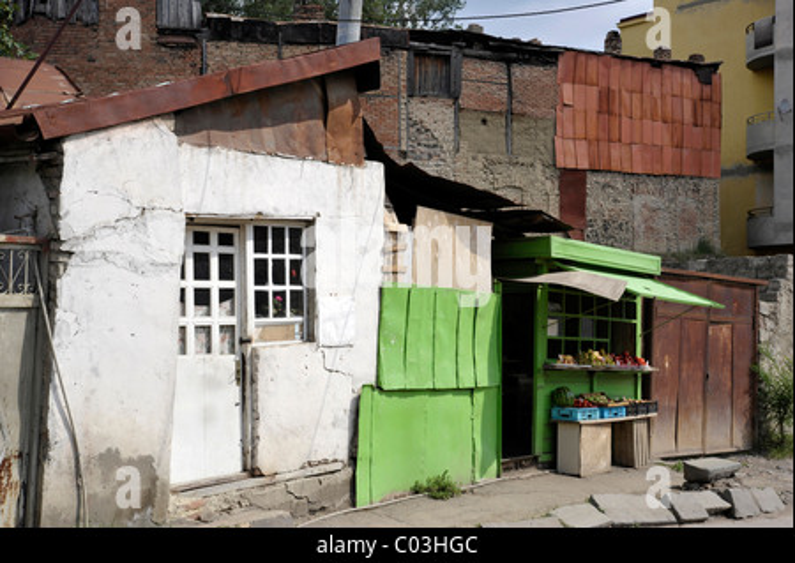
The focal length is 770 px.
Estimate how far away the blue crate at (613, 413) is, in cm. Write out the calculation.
Edge pixels: (599, 413), (626, 411)
Real size ≈ 35.2 cm
Apparent size = √((626 - 599)² + (413 - 411)²) = 27 px
Distance from the camera = focal length × real size / apparent size = 770 × 35.2 / 27 = 1003.9 cm
